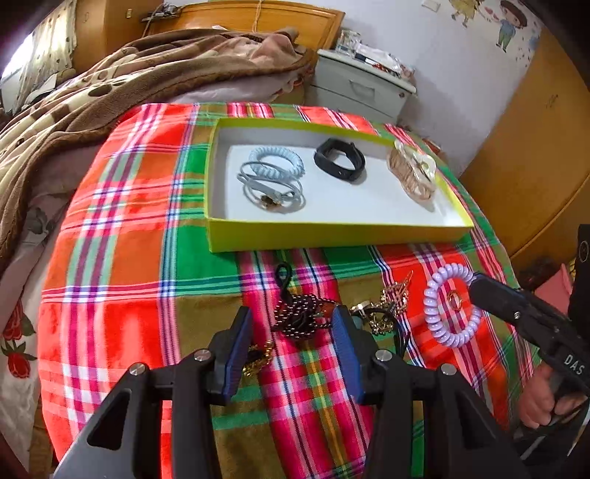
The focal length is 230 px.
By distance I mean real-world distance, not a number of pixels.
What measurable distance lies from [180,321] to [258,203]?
0.360ft

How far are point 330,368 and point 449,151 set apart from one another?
149.1cm

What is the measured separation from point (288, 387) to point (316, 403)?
0.02m

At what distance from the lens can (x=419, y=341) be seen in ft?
0.48

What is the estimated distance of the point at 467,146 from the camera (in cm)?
96.1

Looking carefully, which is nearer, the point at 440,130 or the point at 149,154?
the point at 149,154

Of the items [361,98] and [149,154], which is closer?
[149,154]

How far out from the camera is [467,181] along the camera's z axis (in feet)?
3.37

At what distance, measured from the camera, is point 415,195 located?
0.23 metres

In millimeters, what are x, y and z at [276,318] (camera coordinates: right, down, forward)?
(-9, 37, 127)

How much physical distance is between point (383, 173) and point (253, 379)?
266 mm

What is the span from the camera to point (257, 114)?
27.8cm

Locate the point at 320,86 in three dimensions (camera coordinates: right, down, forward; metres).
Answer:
(0.115, -0.665, 0.721)

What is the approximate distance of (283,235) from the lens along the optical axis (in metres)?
0.15

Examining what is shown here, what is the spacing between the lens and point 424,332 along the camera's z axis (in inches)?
6.00

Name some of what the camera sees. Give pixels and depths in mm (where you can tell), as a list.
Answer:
- plaid cloth (122,258): 129 mm
- beaded bracelet (302,317)
- lilac coil bracelet (451,305)

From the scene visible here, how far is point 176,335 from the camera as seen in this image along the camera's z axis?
0.11 m

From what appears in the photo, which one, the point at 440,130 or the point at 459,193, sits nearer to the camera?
the point at 459,193
